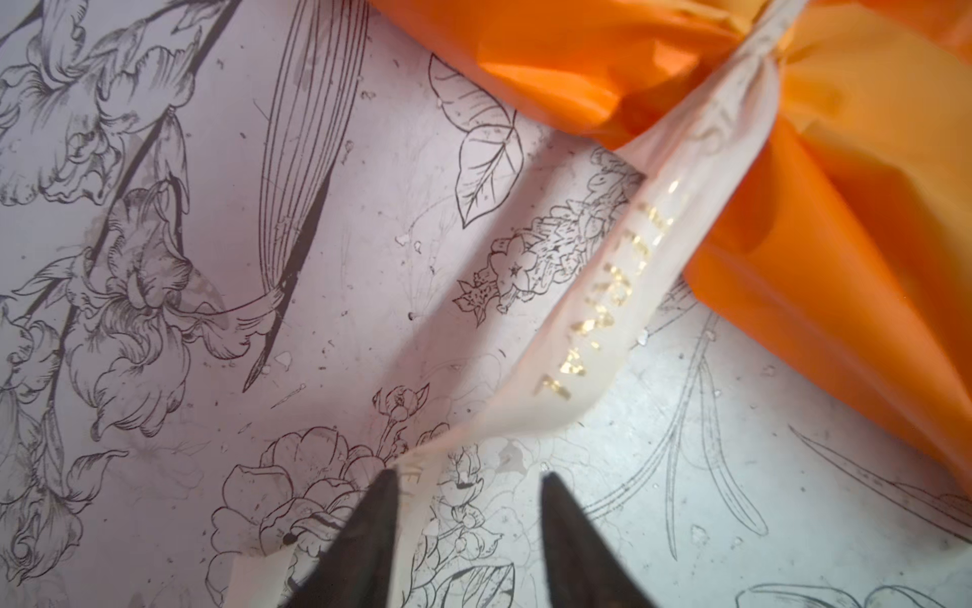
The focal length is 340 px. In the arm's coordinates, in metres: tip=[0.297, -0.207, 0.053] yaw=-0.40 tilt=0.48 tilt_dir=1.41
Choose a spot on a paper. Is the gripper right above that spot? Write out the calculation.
Paper: at (751, 497)
Spot straight below the gripper: (477, 433)
Gap right in the image: about 0.103 m
Gap up in the image: about -0.020 m
Image right, in the arm's axes = (cos(yaw), sin(yaw)) = (cos(-0.40), sin(-0.40)) = (0.921, -0.389)
Image up, in the arm's axes = (-sin(yaw), cos(yaw)) = (0.389, 0.921)
Move = gap right * image right + gap up * image up = 0.103 * (0.921, -0.389) + (-0.020) * (0.389, 0.921) = (0.087, -0.058) m
New position = tip + move = (0.297, -0.207) + (0.087, -0.058) = (0.384, -0.265) m
Distance to move = sqrt(0.087^2 + (-0.058)^2) = 0.105 m
Lined up (within 0.02 m)? 0.105 >= 0.02, so no
